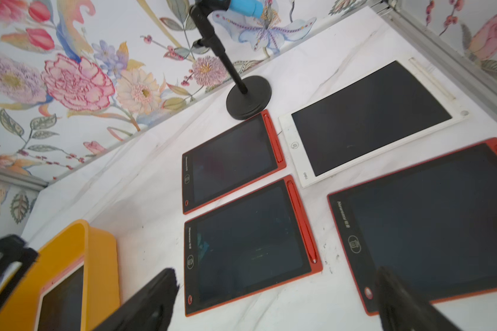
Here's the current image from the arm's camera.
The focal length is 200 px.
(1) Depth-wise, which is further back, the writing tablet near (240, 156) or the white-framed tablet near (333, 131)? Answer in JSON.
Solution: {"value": "writing tablet"}
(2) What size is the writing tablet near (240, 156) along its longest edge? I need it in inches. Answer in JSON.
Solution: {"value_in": 8.8}
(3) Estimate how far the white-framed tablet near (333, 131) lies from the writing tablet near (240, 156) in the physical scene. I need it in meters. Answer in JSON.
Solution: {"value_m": 0.182}
